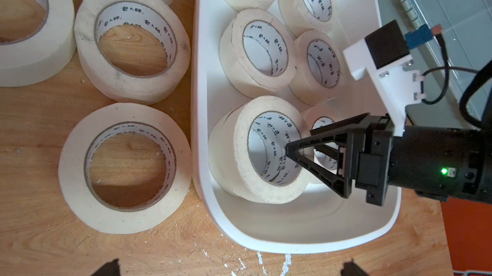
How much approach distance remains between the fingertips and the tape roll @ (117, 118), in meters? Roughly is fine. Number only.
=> 0.14
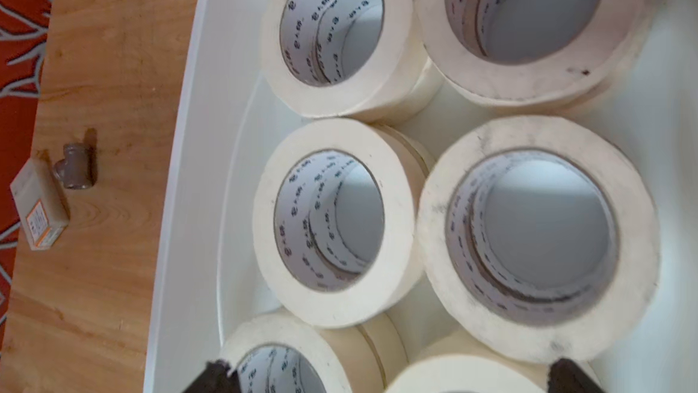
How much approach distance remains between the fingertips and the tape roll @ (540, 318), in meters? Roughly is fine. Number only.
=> 0.09
